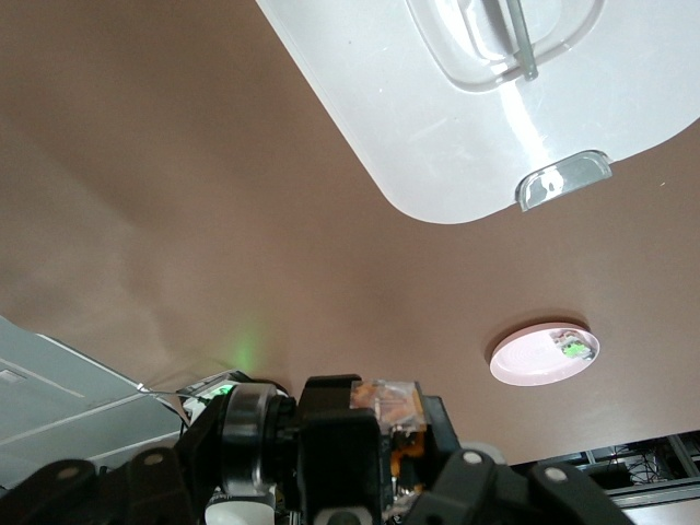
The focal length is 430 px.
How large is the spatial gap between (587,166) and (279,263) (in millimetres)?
391

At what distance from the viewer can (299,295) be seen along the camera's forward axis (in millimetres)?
625

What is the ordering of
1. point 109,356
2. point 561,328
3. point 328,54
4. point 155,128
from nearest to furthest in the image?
point 328,54 < point 155,128 < point 561,328 < point 109,356

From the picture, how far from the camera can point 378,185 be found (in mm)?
309

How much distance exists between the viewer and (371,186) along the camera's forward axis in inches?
19.23

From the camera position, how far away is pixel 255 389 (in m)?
0.145

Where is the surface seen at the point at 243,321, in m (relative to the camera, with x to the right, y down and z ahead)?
(-0.173, 0.085, 0.666)

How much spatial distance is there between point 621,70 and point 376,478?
0.876ft

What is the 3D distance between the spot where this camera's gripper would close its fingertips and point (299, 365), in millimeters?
616

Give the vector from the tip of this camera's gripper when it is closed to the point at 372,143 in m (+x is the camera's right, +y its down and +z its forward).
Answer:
(0.023, -0.145, 0.119)

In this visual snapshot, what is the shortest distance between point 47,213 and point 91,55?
0.731 feet

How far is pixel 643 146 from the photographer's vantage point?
0.283m

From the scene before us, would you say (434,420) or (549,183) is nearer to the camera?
(434,420)

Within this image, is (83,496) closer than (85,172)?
Yes

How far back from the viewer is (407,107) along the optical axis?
0.265 meters

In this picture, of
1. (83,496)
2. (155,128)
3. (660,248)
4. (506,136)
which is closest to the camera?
(83,496)

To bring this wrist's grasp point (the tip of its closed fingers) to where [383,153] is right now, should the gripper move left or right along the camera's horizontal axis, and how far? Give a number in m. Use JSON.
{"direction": "right", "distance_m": 0.031}

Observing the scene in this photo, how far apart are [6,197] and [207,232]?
22.8 centimetres

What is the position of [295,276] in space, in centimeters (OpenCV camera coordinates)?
(-8.1, 1.3, 59.5)

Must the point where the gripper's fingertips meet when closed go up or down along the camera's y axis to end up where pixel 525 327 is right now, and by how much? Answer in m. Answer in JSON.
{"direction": "down", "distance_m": 0.037}

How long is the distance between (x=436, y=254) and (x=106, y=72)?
0.419 meters

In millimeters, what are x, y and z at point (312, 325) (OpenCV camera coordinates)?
(-66, 93, 677)

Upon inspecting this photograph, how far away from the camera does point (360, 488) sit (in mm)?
119

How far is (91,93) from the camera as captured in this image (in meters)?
0.406

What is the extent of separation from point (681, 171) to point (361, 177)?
367 mm

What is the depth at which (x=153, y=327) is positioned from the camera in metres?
0.673

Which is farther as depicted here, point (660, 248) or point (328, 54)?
point (660, 248)
